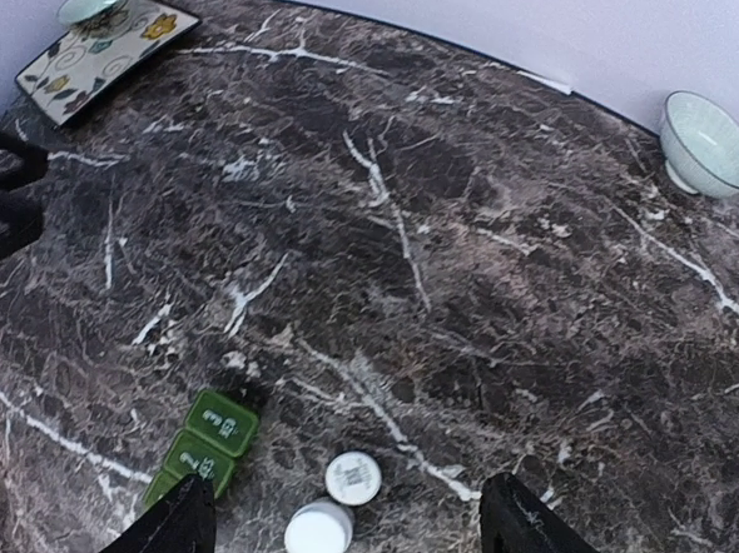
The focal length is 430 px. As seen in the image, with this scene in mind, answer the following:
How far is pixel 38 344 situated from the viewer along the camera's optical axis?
269 millimetres

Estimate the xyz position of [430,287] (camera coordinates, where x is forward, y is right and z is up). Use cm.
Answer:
(29.1, 4.1, -0.7)

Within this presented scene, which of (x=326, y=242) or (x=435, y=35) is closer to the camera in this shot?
(x=326, y=242)

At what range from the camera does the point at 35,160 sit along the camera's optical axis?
0.177 meters

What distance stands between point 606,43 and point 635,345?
0.289 meters

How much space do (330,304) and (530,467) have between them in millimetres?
170

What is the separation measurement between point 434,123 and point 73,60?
460 millimetres

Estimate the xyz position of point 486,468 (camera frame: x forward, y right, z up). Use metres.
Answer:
(0.241, 0.073, -0.118)

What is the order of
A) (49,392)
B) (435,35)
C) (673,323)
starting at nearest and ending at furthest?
(49,392)
(673,323)
(435,35)

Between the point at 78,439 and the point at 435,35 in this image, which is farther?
the point at 435,35

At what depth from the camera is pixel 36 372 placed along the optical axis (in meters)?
0.259

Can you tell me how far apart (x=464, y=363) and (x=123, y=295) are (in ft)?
0.822

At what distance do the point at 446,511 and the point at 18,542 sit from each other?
0.315 meters

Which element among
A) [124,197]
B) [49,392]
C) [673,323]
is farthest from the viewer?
[124,197]

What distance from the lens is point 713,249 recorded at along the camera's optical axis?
1.005ft

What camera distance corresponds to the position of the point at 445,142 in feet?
1.135

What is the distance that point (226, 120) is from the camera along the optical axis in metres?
0.359

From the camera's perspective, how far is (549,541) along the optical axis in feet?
0.207

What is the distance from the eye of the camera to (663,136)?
12.24 inches

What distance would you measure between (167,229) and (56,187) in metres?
0.154

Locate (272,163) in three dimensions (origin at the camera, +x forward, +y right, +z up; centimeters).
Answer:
(33.6, -7.9, 9.3)

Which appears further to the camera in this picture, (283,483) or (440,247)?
(440,247)

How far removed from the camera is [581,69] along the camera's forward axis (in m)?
0.378
